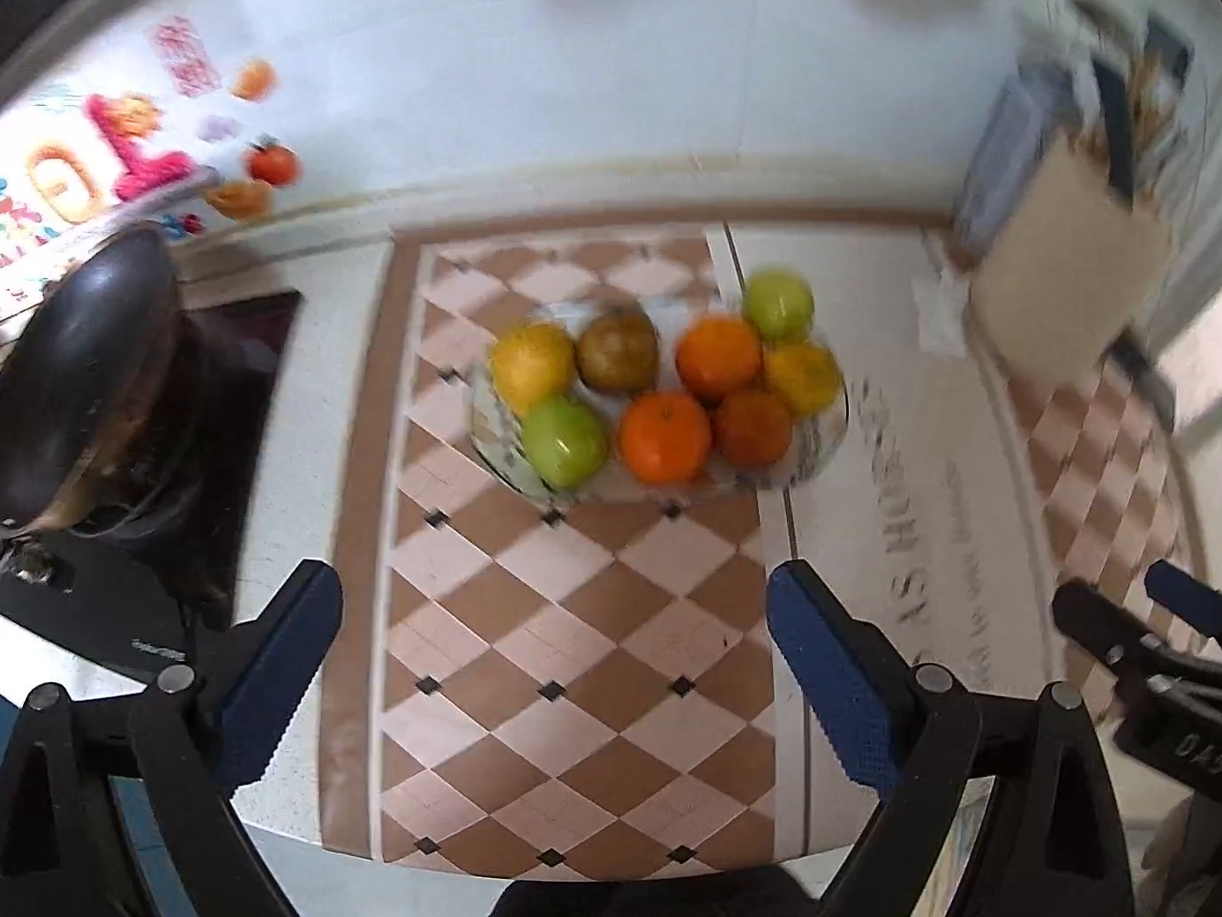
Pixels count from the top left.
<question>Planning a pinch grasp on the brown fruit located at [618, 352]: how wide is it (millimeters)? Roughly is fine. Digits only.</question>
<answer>54</answer>
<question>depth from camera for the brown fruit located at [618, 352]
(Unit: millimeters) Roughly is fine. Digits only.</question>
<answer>348</answer>
